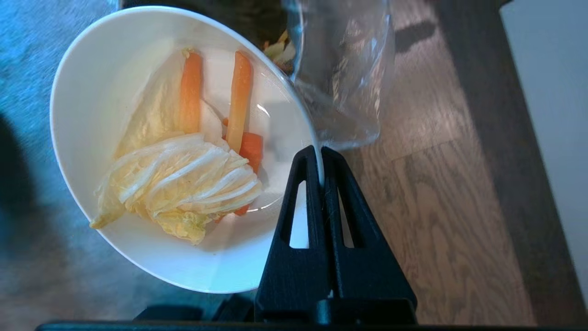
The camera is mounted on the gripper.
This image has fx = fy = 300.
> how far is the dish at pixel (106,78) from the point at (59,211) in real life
0.888 metres.
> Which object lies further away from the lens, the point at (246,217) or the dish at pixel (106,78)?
The point at (246,217).
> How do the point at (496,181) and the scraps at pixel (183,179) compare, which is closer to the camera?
The scraps at pixel (183,179).
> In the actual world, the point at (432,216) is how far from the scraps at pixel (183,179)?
0.555 metres.
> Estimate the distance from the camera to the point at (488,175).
0.537 metres.
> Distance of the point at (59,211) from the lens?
0.798 metres.
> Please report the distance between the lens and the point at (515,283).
0.576 metres.
